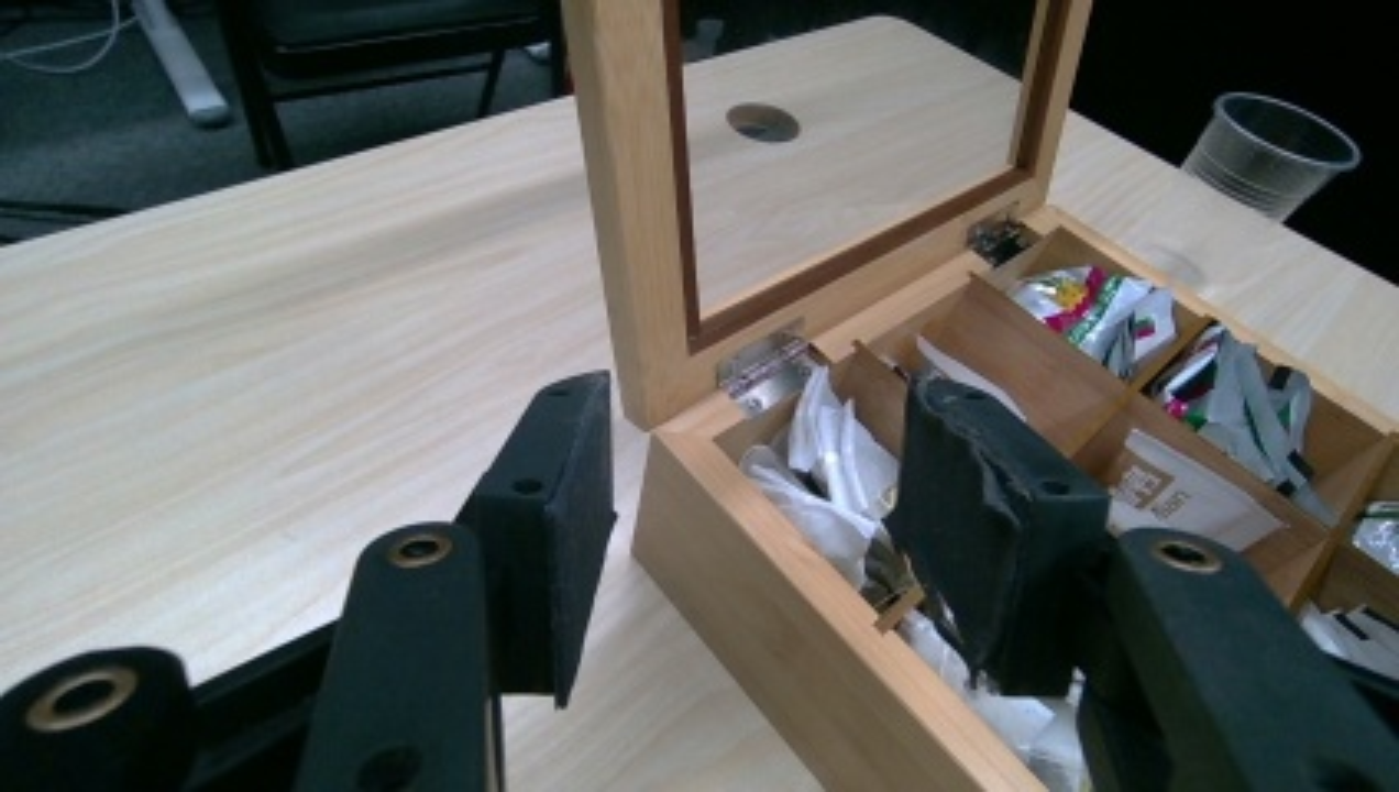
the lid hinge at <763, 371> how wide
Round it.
Approx. 0.02 metres.
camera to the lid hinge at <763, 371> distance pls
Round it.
Approx. 0.23 metres.
